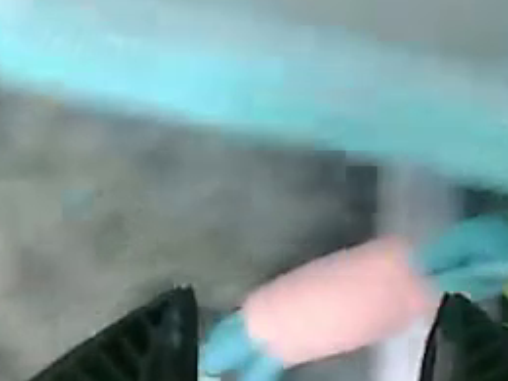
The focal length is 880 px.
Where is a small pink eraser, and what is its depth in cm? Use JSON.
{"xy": [354, 297], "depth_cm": 14.7}
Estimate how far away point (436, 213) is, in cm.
15.2
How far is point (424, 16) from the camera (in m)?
0.14
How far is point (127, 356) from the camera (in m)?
0.11
